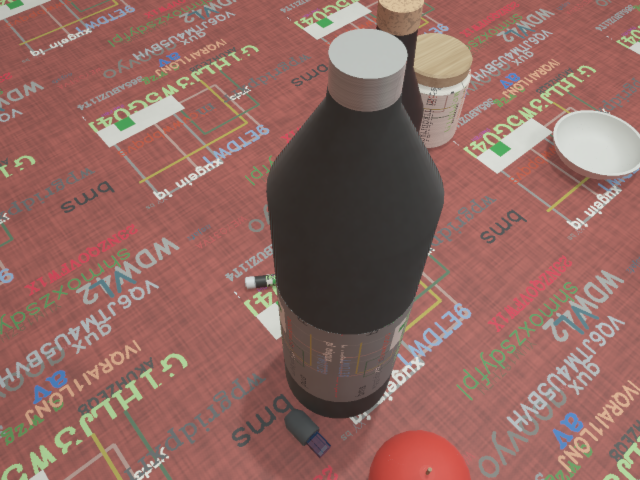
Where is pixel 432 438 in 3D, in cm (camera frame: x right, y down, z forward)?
(7.6, 13.5, 38.3)

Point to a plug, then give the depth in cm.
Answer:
[306,431], 42.6 cm

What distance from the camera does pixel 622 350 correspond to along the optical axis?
1.579 ft

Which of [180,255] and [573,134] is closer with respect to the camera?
[180,255]

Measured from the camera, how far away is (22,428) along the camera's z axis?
1.440ft

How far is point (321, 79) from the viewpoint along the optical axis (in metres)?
0.675

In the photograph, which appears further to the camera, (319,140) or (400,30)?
(400,30)

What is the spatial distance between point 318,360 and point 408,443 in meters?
0.088

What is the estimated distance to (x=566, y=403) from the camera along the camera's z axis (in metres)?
0.455

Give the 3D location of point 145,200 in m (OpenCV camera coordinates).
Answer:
(-0.176, -0.040, 0.568)

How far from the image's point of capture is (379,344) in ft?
1.115

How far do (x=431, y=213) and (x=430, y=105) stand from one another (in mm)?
323

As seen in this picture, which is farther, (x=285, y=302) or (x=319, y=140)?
(x=285, y=302)

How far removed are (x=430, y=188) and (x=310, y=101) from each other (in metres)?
0.422

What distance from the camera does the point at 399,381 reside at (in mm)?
464

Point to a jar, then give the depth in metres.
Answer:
(441,84), 0.538 metres

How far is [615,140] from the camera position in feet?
1.997

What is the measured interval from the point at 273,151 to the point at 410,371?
278mm

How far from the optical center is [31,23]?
2.400 ft
